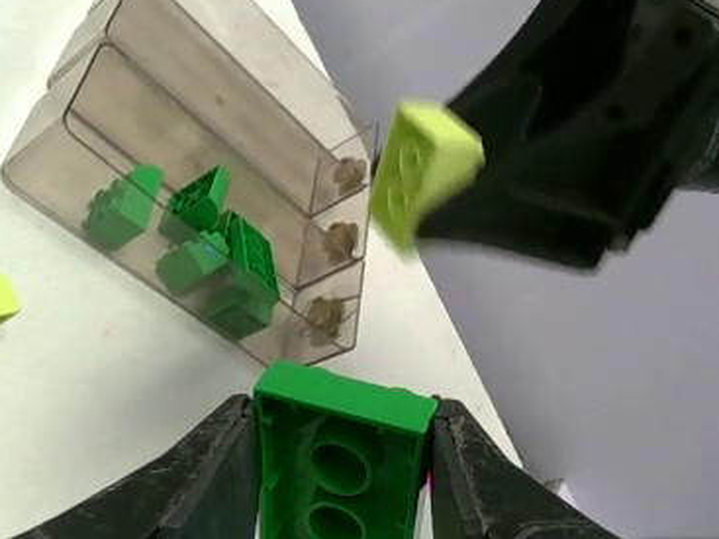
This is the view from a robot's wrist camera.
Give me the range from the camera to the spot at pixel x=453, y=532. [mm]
97 mm

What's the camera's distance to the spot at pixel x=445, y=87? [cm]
79.1 cm

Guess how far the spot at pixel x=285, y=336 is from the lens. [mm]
507 mm

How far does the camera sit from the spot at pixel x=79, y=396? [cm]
40.6 cm

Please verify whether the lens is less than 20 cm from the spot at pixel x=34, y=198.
no

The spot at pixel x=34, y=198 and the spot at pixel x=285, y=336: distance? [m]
0.172 m

